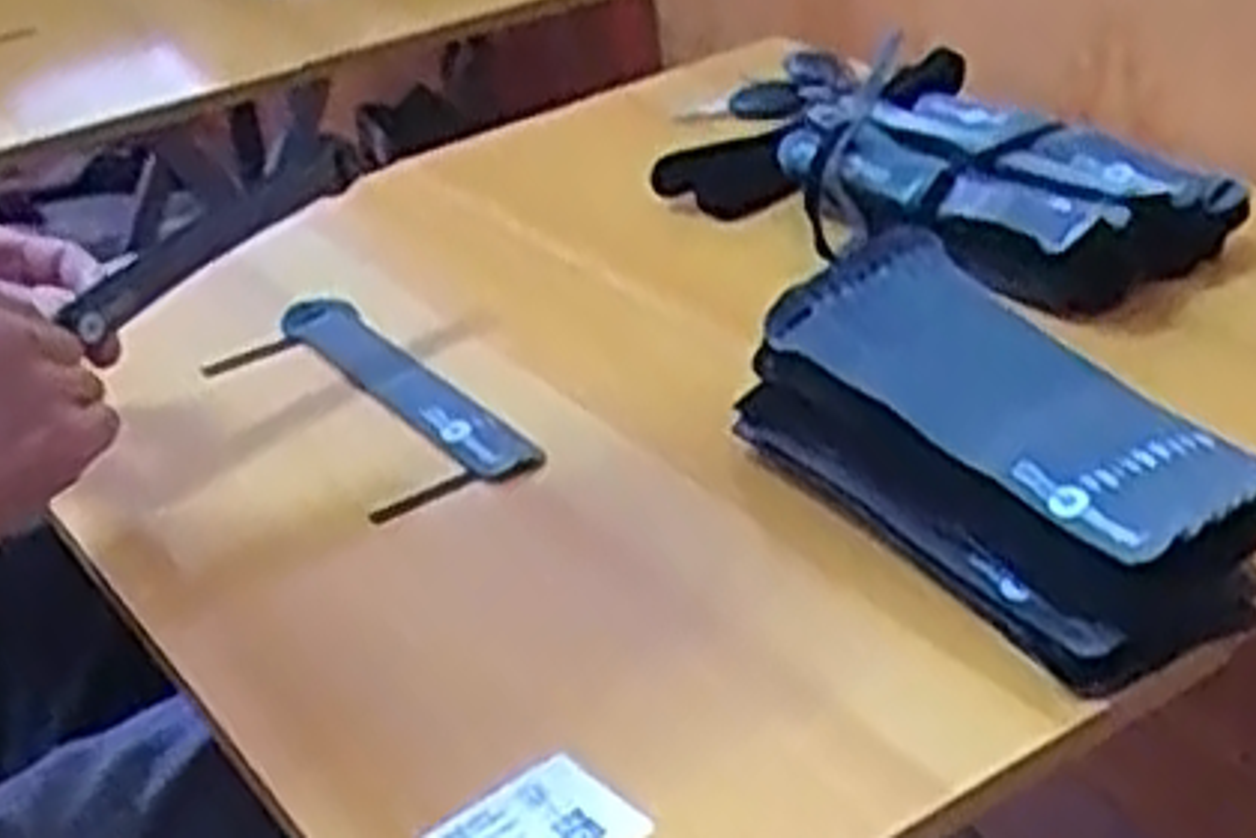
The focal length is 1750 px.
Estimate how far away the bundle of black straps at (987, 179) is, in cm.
93.6
